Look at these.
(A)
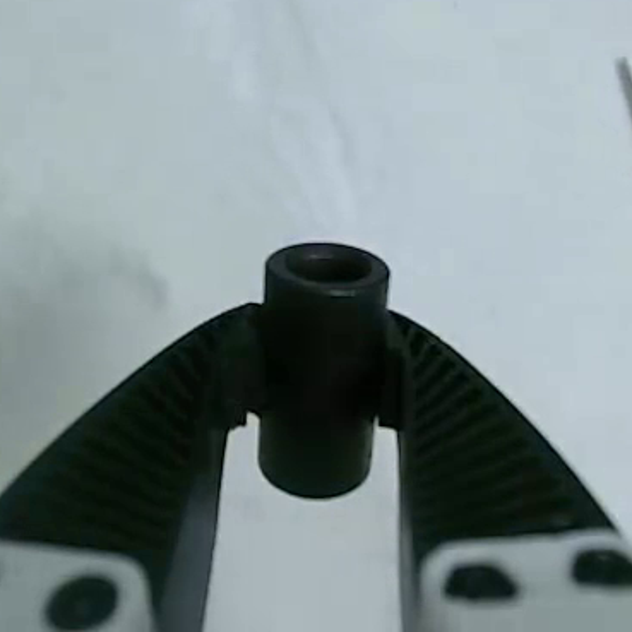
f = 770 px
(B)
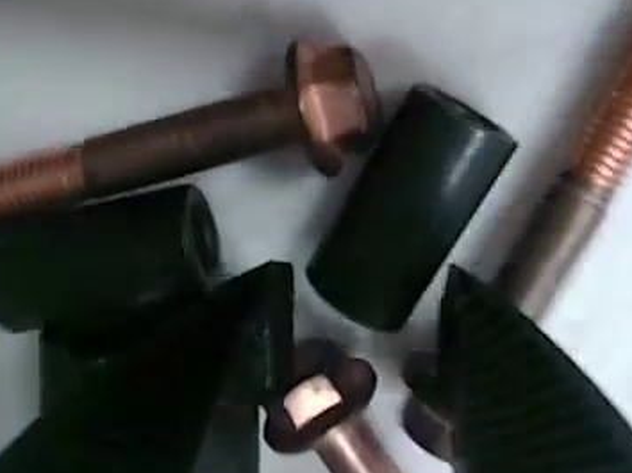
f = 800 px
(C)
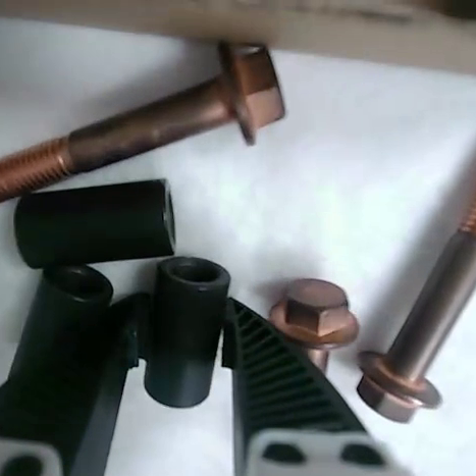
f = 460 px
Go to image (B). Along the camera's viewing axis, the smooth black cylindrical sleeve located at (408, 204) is 12.2 centimetres out.
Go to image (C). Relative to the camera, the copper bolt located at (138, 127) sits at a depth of 11.2 centimetres.
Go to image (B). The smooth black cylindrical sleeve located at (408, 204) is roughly 1.9 centimetres across.
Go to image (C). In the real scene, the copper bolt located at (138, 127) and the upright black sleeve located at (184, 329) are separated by 5.4 centimetres, point to point.
